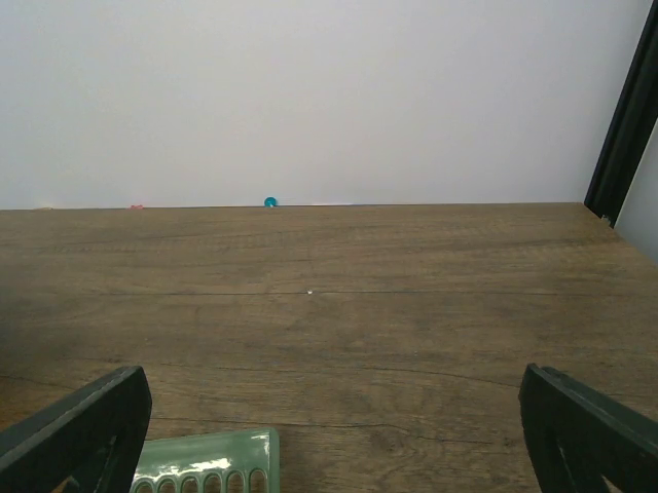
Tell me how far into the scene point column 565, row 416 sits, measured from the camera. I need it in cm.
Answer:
7.6
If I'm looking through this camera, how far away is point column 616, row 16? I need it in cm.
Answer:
40.6
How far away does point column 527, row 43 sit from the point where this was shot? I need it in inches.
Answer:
16.6
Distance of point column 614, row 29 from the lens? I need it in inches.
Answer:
16.2
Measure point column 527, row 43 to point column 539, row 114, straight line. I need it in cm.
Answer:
8.0
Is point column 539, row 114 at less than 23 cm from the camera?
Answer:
No.
